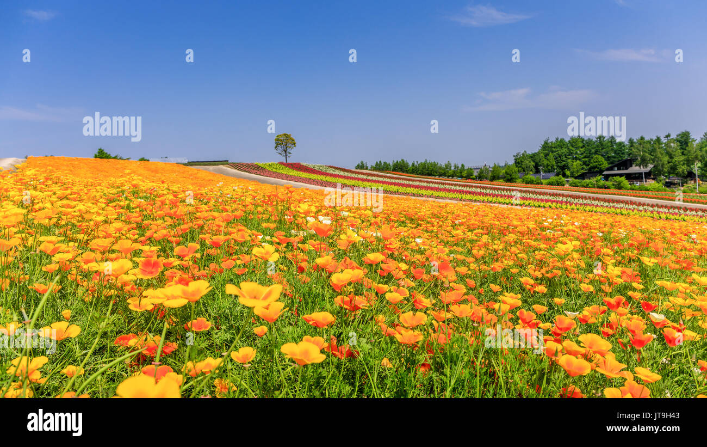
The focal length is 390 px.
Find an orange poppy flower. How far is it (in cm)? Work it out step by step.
Location: (254, 293)
Opposite edges: (225, 291), (279, 295)
Span in the image = √((279 - 225)² + (295 - 291)²) = 54 px
True span ≈ 6.2 cm
Distance = focal length · true span / span in the image = 390 · 6.2 / 54 = 44.8 cm
